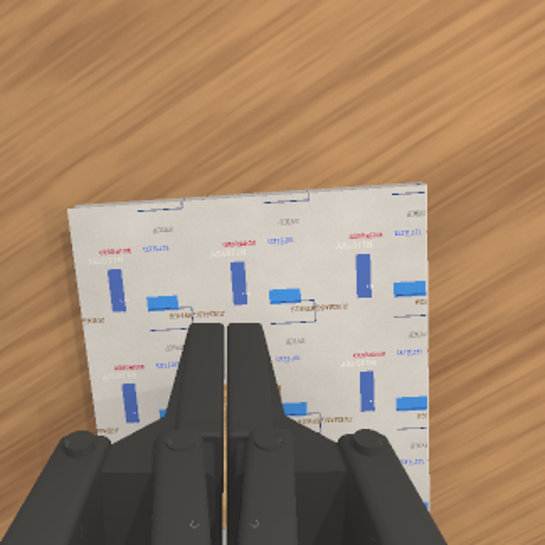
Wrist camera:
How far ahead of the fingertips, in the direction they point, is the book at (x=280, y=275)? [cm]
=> Approximately 12 cm.
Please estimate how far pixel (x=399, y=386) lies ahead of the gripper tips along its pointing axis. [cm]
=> It's 11 cm.
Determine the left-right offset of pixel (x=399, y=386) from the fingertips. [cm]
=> Roughly 8 cm right.
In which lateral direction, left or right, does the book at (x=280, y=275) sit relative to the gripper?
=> I'm going with right.
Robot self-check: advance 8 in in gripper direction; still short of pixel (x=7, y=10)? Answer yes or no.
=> no
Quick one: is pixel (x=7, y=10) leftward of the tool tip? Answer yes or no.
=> yes
